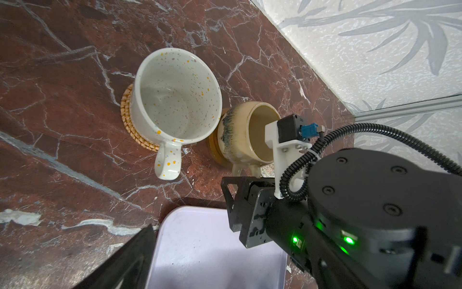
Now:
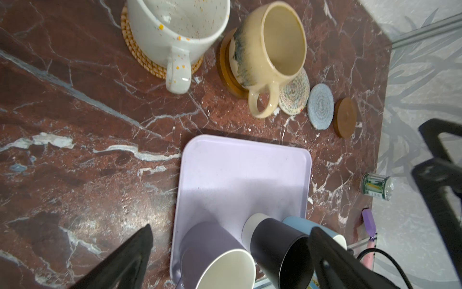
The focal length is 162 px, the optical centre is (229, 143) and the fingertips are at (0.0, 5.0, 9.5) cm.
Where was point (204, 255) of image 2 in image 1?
out of view
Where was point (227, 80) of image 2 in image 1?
[213, 152]
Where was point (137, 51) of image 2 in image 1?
[131, 127]
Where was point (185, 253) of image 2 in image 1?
out of view
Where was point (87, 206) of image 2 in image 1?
out of view
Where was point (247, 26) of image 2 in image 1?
[235, 118]
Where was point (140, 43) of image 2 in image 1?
[136, 126]
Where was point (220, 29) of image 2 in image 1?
[211, 129]
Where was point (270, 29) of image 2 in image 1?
[254, 122]
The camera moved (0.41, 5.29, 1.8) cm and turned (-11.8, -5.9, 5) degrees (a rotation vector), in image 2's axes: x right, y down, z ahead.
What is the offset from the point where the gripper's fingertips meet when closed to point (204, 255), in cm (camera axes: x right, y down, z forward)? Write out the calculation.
In image 1: out of view, so can't triangulate
Depth ≈ 19.5 cm
Right of the camera ≈ -3.1 cm
Down from the camera ≈ 12.5 cm
From the fingertips = (right, down, depth) - fingertips = (-3.1, 12.5, 19.5) - (0.0, 5.0, 9.5) = (-3.1, 7.5, 10.0) cm
Between the fingers? no
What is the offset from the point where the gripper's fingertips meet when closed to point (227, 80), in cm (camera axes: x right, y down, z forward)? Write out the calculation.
In image 1: (213, 152)
Lens distortion: small, but non-square pixels can throw off triangulation
Depth ≈ 26.6 cm
Right of the camera ≈ -0.4 cm
Down from the camera ≈ -9.7 cm
From the fingertips = (right, down, depth) - fingertips = (-0.4, -9.7, 26.6) - (0.0, 5.0, 9.5) = (-0.4, -14.7, 17.1) cm
Between the fingers? no
